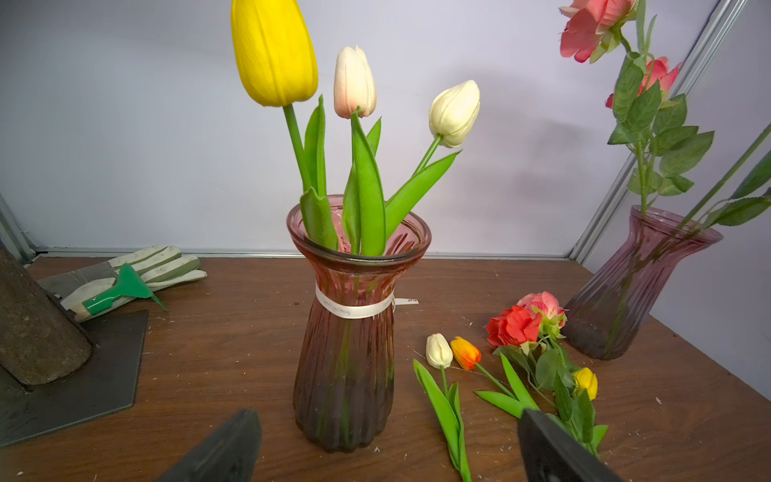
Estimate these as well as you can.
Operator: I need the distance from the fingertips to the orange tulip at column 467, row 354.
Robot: 30.8 cm
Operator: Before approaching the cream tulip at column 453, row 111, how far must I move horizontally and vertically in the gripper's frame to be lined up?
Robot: right by 5.0 cm, up by 9.0 cm
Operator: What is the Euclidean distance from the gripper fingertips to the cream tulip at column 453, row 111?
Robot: 18.8 cm
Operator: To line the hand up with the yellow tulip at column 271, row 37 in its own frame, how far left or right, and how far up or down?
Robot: left by 4.7 cm, up by 11.4 cm
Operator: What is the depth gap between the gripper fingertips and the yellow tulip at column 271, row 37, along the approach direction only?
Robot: 7.5 cm
